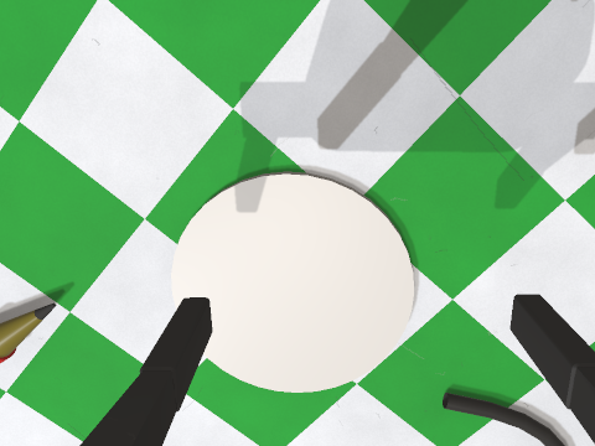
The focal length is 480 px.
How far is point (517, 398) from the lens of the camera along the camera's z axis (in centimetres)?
21.0

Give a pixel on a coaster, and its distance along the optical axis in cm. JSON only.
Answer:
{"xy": [295, 280], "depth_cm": 19.5}

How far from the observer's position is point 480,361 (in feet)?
0.67

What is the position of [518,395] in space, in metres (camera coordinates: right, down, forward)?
(0.099, 0.077, 0.209)

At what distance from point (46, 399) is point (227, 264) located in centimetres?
11.8

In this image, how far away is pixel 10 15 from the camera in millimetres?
174

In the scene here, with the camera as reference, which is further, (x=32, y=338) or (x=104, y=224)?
(x=32, y=338)

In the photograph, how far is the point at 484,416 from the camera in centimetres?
20.7

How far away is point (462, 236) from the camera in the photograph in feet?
0.61

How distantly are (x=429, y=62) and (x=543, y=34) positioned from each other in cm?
3.9

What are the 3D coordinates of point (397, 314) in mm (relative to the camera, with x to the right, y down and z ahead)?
(42, 38, 196)

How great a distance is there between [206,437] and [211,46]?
0.582ft

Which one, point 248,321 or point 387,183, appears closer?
point 387,183

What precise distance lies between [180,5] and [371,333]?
0.477ft

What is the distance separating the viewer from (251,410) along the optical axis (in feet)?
0.74

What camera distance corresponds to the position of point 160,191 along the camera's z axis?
192 millimetres

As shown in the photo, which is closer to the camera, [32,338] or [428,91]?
[428,91]

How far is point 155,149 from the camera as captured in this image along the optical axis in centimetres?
18.6
